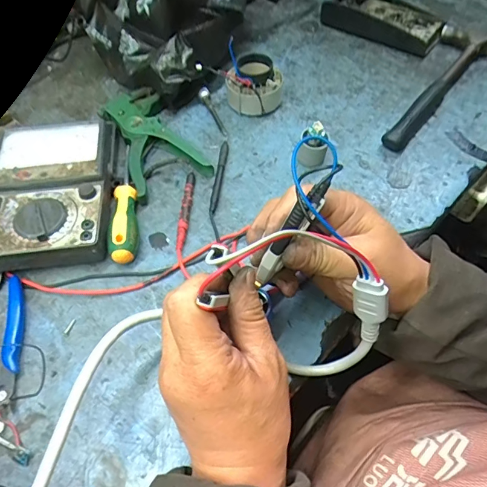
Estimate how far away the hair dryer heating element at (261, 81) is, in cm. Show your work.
Endpoints: (253, 53), (253, 117)
Actual size ≈ 7.6 cm
Size in the image = 117 - 53 = 64 px
Focal length ≈ 440 px
Distance from the camera = focal length × actual size / size in the image = 440 × 7.6 / 64 = 52.2 cm
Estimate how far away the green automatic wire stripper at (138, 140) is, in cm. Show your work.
Endpoints: (105, 104), (146, 197)
Actual size ≈ 11.7 cm
Size in the image = √((146 - 105)² + (197 - 104)²) = 102 px
Distance from the camera = focal length × actual size / size in the image = 440 × 11.7 / 102 = 50.5 cm
